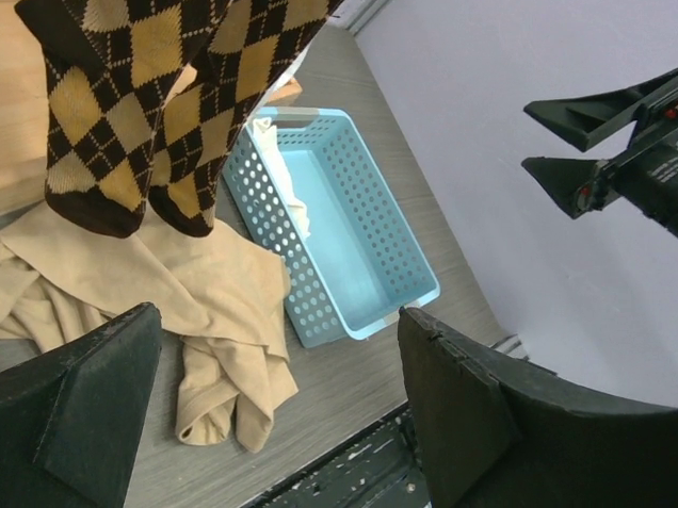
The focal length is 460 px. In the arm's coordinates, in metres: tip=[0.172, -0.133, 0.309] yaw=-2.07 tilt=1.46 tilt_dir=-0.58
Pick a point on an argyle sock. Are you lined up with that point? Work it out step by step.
Argyle sock: at (196, 121)
Where the gripper would land if lowered straight down: (55, 444)
Offset right in the picture ≈ 0.004 m
Offset up in the picture ≈ 0.193 m
Picture right, in the arm's axes = (cos(yaw), sin(yaw)) = (cos(-2.07), sin(-2.07)) = (-0.479, -0.878)
Picture up, in the arm's axes = (-sin(yaw), cos(yaw)) = (0.878, -0.479)
Move = offset right × picture right + offset up × picture up = 0.004 × (-0.479, -0.878) + 0.193 × (0.878, -0.479) = (0.168, -0.096) m
New position = tip + move = (0.172, -0.133) + (0.168, -0.096) = (0.340, -0.229) m
Length of the move = √(0.168² + (-0.096)²) = 0.193 m
Lined up (within 0.02 m)? 0.193 ≥ 0.02, so no
